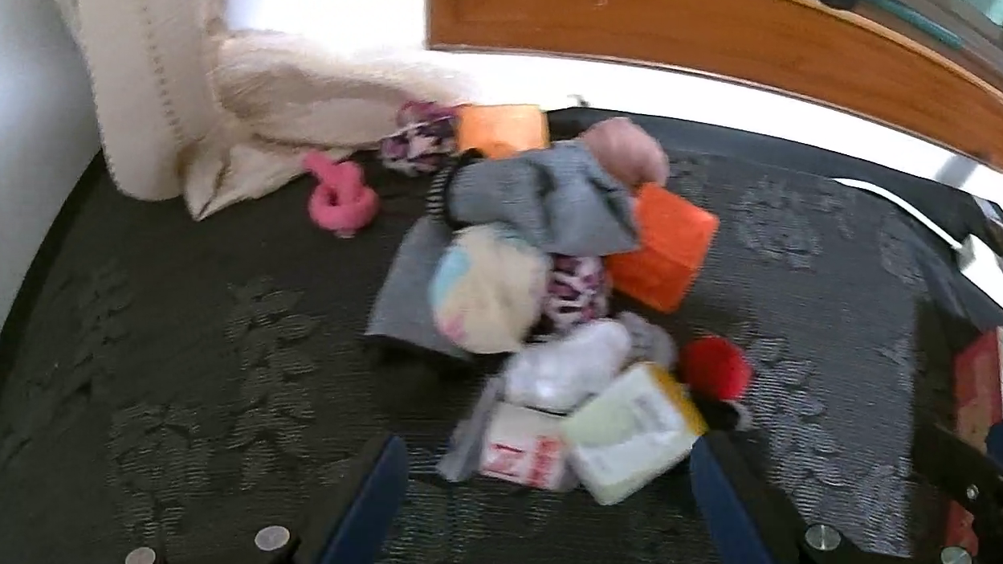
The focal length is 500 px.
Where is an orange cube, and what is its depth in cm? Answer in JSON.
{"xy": [660, 250], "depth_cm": 27.9}
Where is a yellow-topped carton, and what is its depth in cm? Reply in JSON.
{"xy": [632, 431], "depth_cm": 20.4}
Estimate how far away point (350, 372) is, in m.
0.269
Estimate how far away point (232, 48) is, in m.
0.297
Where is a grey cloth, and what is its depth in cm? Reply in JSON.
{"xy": [541, 206], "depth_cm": 22.8}
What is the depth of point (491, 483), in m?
0.246
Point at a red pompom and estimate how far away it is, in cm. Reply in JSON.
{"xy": [715, 369], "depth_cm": 26.6}
